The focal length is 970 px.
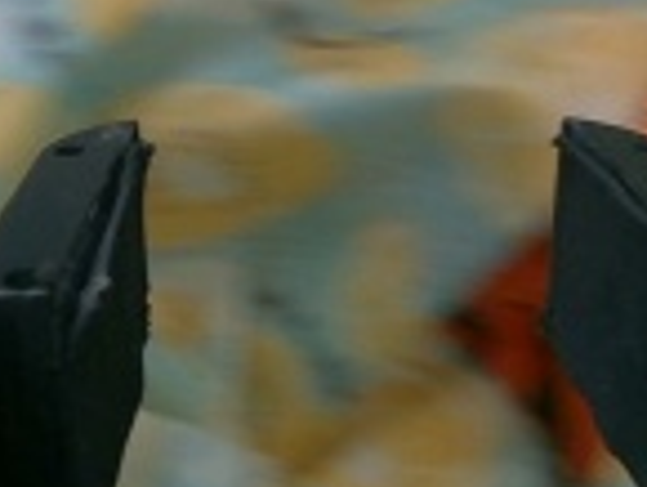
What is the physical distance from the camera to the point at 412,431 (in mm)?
199

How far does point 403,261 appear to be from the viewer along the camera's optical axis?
20.1 centimetres

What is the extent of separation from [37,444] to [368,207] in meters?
0.131

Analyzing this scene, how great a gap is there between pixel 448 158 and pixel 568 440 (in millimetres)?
59

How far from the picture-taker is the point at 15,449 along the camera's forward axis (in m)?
0.075

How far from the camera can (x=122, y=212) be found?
90mm

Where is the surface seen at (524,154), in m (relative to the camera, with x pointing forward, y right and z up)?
(0.198, 0.040, 0.018)

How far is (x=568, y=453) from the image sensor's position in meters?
0.193

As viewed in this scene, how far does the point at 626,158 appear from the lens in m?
0.095

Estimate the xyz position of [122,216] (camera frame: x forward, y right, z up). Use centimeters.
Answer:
(9.0, -1.9, 0.3)

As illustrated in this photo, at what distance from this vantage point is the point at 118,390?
0.089m

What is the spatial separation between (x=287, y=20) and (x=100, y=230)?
0.470ft

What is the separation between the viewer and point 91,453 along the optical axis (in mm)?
80

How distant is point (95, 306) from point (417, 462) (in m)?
0.129

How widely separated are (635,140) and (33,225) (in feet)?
0.195

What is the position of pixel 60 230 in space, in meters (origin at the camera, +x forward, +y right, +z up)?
(0.081, -0.022, 0.001)

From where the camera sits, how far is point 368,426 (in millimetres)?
200
